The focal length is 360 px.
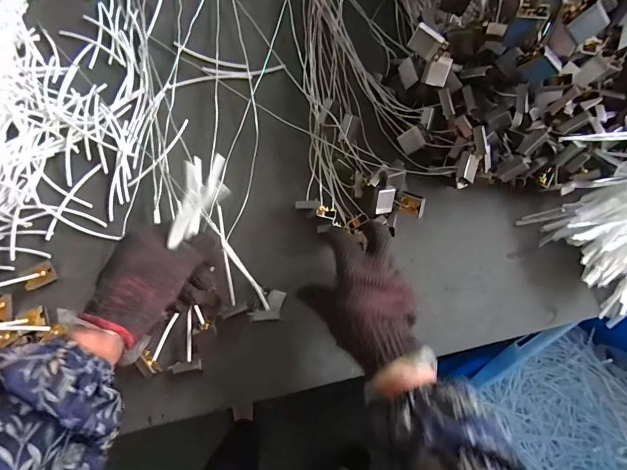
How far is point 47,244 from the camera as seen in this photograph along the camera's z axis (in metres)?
0.49

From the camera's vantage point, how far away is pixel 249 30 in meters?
0.57

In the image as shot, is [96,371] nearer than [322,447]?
Yes

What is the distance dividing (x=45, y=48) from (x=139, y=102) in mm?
191

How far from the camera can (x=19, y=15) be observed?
582 millimetres

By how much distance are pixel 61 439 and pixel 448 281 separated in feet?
1.40

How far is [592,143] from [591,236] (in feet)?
0.40

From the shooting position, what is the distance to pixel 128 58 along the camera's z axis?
569 millimetres

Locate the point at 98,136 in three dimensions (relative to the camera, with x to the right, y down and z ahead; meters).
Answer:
(-0.310, -0.142, 0.523)

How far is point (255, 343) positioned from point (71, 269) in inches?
10.54

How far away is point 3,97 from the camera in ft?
1.72

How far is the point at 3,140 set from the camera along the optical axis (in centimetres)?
51.5

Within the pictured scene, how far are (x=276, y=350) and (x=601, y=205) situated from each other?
1.474ft

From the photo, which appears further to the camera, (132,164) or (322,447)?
(322,447)

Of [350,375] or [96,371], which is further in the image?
[350,375]

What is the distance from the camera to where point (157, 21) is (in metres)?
0.59

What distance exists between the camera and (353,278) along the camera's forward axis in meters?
0.37

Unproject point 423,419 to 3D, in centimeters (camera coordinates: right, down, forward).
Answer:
(8.8, 14.8, 29.1)

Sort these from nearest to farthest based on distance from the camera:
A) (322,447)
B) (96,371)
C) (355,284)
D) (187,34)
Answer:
(96,371)
(355,284)
(187,34)
(322,447)

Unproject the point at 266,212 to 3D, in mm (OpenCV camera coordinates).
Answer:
(-63, -30, 489)

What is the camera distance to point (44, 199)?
49.8 cm

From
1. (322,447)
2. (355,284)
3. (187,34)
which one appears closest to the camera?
(355,284)

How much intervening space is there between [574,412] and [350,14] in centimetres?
83.5
